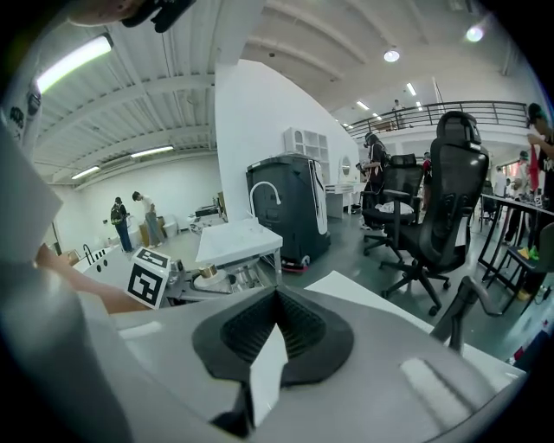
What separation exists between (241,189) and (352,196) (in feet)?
10.220

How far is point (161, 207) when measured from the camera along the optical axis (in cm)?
327.6

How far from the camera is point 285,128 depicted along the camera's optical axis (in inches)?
84.83

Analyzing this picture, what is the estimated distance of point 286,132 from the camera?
2185 millimetres

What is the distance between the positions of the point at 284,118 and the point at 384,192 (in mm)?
2278

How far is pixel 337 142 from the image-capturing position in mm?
2899

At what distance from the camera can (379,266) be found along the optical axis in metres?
1.020

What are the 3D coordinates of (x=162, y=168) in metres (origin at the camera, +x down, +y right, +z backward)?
(-1.641, -3.554, -3.062)

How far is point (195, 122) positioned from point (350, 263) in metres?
3.768

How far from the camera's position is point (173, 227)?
3444mm

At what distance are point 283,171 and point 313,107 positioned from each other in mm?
2752

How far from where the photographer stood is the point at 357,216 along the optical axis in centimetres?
268.2

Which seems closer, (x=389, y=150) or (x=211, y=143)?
(x=211, y=143)

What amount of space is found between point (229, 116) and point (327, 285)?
1777 mm

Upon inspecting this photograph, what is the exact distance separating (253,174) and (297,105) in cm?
225.8

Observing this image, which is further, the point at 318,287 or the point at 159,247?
the point at 159,247

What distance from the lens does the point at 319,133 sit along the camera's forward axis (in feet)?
8.015

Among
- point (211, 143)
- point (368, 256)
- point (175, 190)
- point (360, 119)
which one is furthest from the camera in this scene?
point (360, 119)

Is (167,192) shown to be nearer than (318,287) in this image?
No

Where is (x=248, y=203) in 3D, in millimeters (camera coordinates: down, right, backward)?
(-205, -347, -1447)

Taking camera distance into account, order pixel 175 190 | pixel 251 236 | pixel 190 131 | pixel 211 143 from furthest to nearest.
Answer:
pixel 175 190
pixel 211 143
pixel 190 131
pixel 251 236

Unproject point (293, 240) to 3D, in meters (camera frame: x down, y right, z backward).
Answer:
(0.162, 0.128, -1.107)

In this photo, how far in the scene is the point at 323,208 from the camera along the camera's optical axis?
1.314 m
